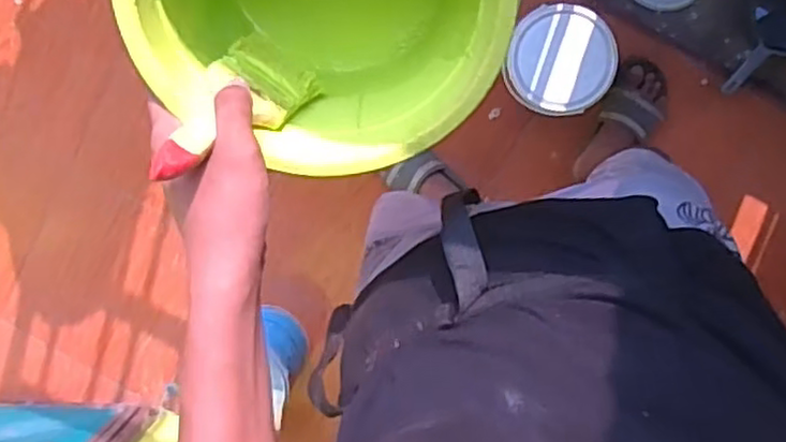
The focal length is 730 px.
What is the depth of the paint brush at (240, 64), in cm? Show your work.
Edge pixels: (150, 179), (291, 58)
Actual span across the view ~ 11.5 cm
Span in the image = sqrt((291 - 150)**2 + (179 - 58)**2) = 186 px
Depth = focal length * actual span / span in the image = 730 * 11.5 / 186 = 45.1 cm
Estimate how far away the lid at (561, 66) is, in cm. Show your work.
Edge pixels: (504, 59), (619, 59)
Actual span across the view ~ 19.8 cm
Span in the image = 619 - 504 = 115 px
Depth = focal length * actual span / span in the image = 730 * 19.8 / 115 = 125.7 cm
